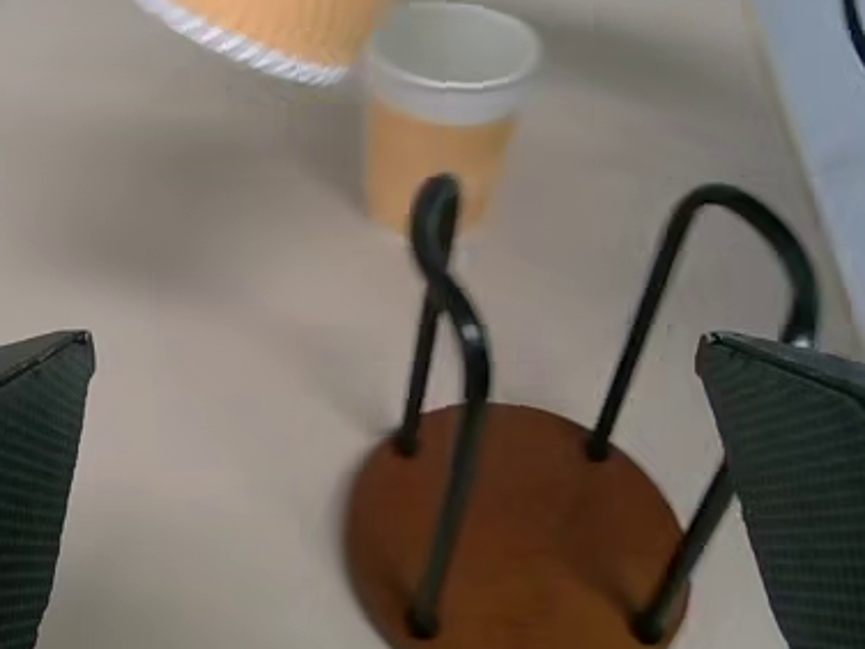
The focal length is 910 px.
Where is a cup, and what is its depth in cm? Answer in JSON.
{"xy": [461, 86], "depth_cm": 32.6}
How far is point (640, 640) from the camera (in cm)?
23.6
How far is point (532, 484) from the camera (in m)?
0.272
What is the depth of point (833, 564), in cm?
7.7
